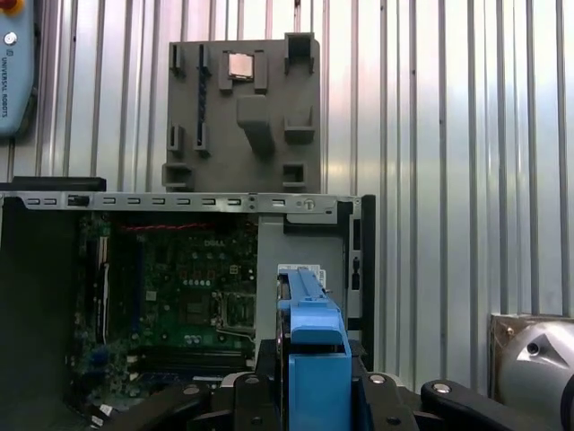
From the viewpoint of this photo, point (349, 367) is 119 millimetres away.
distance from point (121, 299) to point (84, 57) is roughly 349 millimetres
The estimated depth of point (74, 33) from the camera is 506 millimetres.
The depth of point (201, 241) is 461 millimetres.
